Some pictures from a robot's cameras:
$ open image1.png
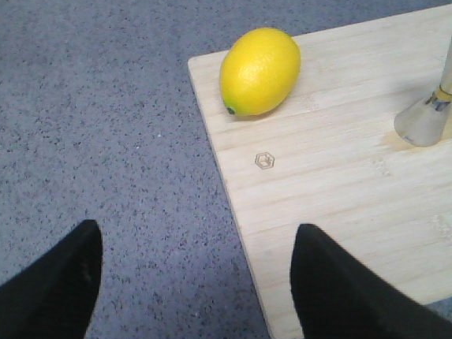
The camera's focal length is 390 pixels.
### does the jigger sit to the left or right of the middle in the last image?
Right

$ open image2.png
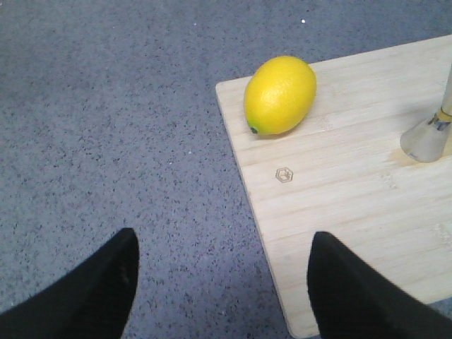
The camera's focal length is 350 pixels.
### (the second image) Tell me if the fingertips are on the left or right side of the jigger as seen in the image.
Left

